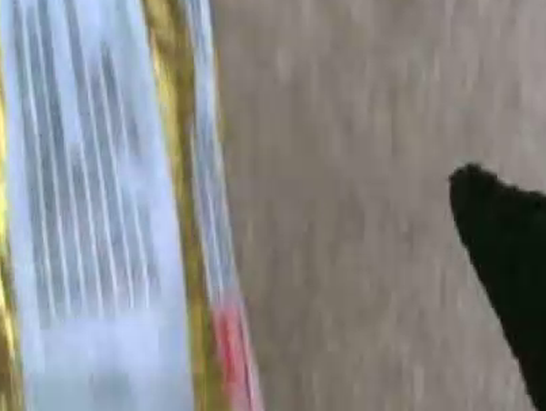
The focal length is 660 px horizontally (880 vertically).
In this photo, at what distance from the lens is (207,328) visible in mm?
142

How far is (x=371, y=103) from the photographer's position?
0.656 ft

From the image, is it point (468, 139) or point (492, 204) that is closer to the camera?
point (492, 204)

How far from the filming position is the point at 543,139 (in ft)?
0.776

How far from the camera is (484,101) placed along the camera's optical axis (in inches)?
8.87

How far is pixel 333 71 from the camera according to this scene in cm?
19.5

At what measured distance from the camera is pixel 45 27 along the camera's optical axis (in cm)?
13.2

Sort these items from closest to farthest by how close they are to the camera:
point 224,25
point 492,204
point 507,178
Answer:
1. point 492,204
2. point 224,25
3. point 507,178

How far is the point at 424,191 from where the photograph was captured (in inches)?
7.99

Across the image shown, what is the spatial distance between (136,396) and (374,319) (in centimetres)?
8.0

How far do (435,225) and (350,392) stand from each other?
49 millimetres

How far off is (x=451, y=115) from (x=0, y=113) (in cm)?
14.0

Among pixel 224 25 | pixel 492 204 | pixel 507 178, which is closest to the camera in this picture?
pixel 492 204

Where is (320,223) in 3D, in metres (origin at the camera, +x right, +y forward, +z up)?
(0.011, 0.181, -0.004)

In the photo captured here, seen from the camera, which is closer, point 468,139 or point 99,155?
point 99,155

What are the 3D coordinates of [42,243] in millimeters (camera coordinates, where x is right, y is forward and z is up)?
(-44, 122, -6)

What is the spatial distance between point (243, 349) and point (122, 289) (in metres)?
0.036

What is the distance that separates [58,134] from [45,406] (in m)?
0.040

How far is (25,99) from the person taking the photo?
0.128 m

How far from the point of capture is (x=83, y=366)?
12.0cm

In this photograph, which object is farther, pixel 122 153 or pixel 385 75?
pixel 385 75

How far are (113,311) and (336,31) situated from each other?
10.4 centimetres

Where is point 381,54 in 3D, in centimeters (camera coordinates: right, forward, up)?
(3.1, 20.6, 3.3)
